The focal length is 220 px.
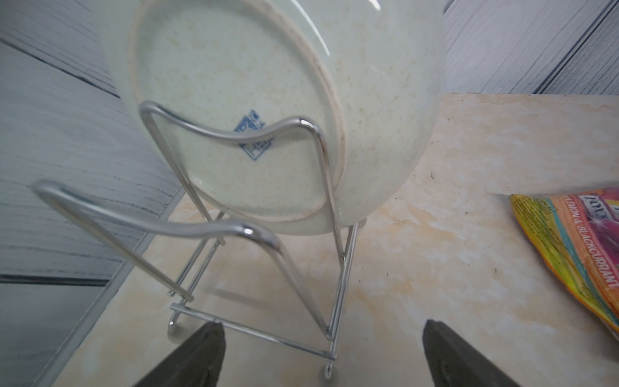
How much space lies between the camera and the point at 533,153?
0.243 meters

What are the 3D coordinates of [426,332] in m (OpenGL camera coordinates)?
(0.045, -0.049, -0.089)

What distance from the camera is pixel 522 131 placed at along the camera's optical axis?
0.877 feet

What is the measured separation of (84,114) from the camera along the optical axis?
0.682 ft

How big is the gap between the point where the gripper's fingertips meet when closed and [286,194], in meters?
0.061

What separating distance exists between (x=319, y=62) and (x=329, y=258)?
0.146 meters

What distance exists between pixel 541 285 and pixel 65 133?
0.416m

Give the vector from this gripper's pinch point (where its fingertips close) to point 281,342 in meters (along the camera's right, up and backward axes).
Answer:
(-0.025, -0.039, -0.056)

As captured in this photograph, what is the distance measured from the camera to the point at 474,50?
0.961 feet

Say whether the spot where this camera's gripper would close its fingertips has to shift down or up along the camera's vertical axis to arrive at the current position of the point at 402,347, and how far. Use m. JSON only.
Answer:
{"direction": "down", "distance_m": 0.039}

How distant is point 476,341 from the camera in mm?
145

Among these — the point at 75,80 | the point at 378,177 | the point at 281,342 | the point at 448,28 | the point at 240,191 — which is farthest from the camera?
the point at 448,28

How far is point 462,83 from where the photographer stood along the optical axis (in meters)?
0.320

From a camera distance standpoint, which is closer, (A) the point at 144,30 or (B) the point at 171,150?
(A) the point at 144,30

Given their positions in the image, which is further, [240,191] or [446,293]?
[446,293]

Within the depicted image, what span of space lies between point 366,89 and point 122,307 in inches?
9.34

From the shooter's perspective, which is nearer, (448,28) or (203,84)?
(203,84)

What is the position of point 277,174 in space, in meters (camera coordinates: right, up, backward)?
(-0.019, 0.014, -0.108)

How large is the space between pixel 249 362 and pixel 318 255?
87 millimetres

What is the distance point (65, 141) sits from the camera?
0.197 metres

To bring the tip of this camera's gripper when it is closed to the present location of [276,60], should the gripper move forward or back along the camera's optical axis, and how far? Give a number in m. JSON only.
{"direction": "back", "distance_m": 0.020}

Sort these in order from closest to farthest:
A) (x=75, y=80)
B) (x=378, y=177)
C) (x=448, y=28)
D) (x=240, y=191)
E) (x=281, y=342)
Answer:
(x=378, y=177) < (x=240, y=191) < (x=281, y=342) < (x=75, y=80) < (x=448, y=28)

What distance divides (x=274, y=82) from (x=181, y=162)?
7.4cm

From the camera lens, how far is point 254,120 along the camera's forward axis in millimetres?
93

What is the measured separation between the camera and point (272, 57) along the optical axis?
0.075 m

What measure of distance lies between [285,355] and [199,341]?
89 mm

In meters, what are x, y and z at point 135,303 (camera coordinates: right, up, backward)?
(-0.151, -0.076, -0.179)
